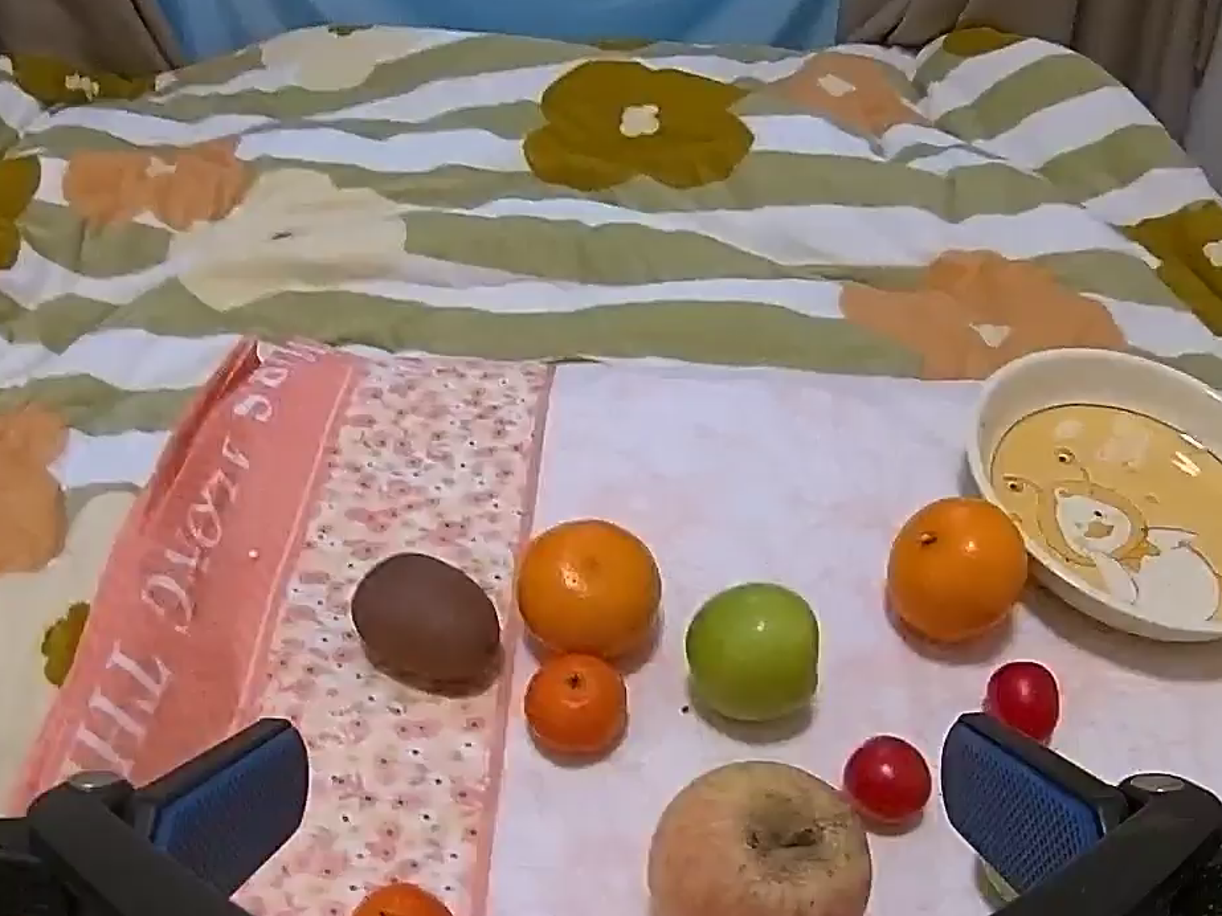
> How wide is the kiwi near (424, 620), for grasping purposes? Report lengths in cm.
about 6.5cm
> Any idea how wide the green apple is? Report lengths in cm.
about 5.0cm
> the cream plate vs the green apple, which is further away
the cream plate
